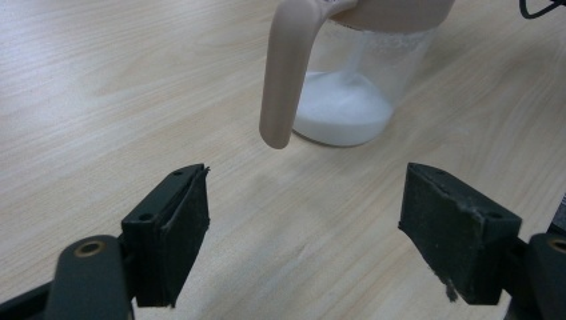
I'd like to know how much farther the spot at <199, 92> is than the jug at <354, 100> from where the camera is. Round it. Write numbers in words. Answer: Two inches.
How far does the spot at <226, 107> lie from the point of view of this shot? Round it. Write numbers in words. Answer: Eight inches.
Distance, the jug at <354, 100> to the spot at <199, 92>? Round it. Write numbers in words. Answer: Four inches.
i need the depth for the spot at <239, 204>
Round it. Write numbers in words. Answer: Six inches.
